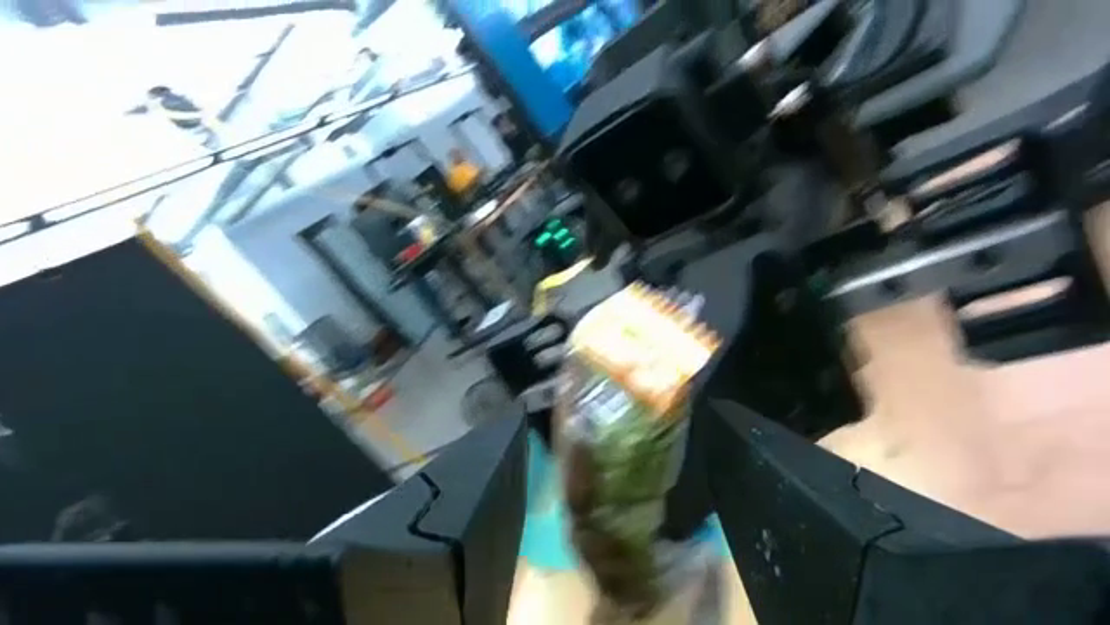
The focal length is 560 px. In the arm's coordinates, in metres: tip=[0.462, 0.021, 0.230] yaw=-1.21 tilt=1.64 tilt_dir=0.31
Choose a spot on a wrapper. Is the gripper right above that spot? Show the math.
Wrapper: pixel (642, 344)
Spot straight below the gripper: (611, 416)
Gap right in the picture ~ 0.013 m
Gap up in the picture ~ -0.004 m
Picture right, in the arm's axes = (cos(yaw), sin(yaw)) = (cos(-1.21), sin(-1.21)) = (0.353, -0.936)
Picture up, in the arm's axes = (-sin(yaw), cos(yaw)) = (0.936, 0.353)
Move = gap right * picture right + gap up * picture up = 0.013 * (0.353, -0.936) + (-0.004) * (0.936, 0.353) = (0.001, -0.014) m
Goal = tip + move = (0.462, 0.021) + (0.001, -0.014) = (0.463, 0.007) m
Length of the move = sqrt(0.001**2 + (-0.014)**2) = 0.014 m
Lined up (within 0.02 m)? 0.014 < 0.02, so yes
